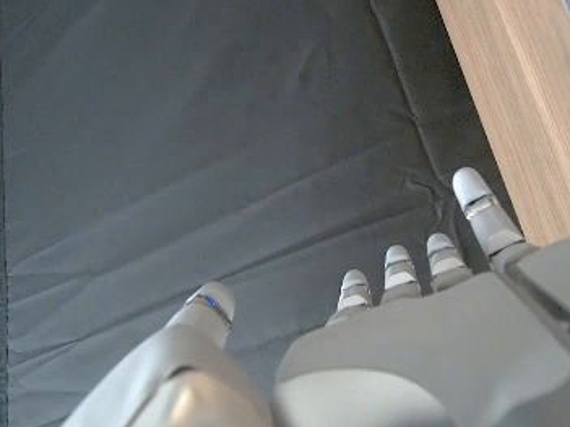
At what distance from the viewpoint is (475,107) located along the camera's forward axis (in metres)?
0.473

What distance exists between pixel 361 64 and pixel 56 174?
1.876 feet

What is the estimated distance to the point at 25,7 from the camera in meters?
0.861

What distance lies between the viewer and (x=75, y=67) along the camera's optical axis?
0.763 m

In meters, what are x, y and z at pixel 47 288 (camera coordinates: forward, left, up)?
(0.677, 0.385, -0.114)

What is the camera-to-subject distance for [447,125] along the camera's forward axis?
1.577 ft

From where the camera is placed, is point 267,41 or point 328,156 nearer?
point 328,156

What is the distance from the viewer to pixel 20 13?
862 mm

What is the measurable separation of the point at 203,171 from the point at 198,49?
0.205 metres

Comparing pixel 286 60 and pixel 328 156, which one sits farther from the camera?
pixel 286 60

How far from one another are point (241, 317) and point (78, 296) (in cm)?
28.9

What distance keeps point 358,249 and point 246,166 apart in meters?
0.213

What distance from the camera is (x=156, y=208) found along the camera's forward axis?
0.626 meters

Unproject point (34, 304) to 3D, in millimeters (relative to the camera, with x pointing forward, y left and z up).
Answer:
(681, 407, -139)

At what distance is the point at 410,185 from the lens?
19.13 inches

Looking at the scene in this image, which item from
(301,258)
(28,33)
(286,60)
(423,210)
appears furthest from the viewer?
(28,33)

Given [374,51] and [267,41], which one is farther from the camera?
[267,41]

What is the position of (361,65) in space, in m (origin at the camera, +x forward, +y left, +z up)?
(0.536, -0.119, 0.207)

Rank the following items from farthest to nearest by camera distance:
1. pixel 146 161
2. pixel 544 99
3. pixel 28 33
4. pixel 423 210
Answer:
pixel 28 33 > pixel 146 161 > pixel 423 210 > pixel 544 99

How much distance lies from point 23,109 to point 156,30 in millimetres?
311

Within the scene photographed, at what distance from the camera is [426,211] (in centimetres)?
47.4

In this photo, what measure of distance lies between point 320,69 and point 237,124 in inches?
6.07

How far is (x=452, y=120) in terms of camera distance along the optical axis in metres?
0.479
